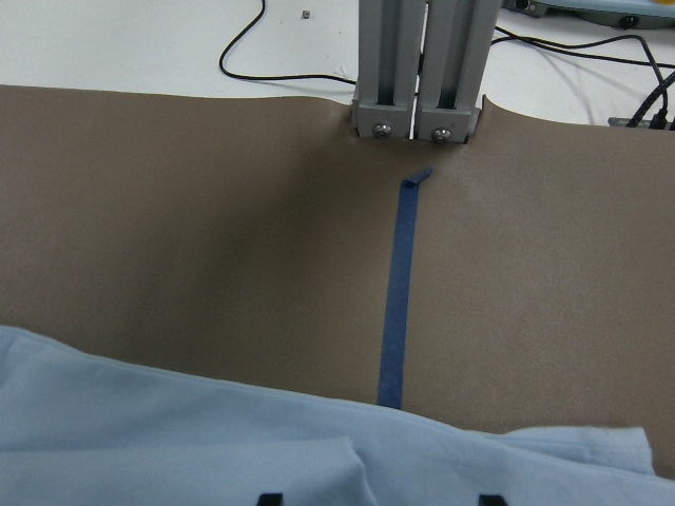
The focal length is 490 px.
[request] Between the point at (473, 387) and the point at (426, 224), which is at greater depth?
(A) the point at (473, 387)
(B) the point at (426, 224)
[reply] B
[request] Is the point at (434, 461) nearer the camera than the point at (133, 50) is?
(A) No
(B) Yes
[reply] B
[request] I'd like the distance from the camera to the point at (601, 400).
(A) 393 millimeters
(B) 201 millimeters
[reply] B
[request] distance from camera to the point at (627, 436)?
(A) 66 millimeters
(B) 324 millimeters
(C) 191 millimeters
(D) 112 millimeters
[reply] C
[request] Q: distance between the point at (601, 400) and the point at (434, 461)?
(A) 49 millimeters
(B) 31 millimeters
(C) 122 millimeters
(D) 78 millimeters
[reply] D
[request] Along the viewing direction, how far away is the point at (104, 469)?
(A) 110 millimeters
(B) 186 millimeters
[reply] B
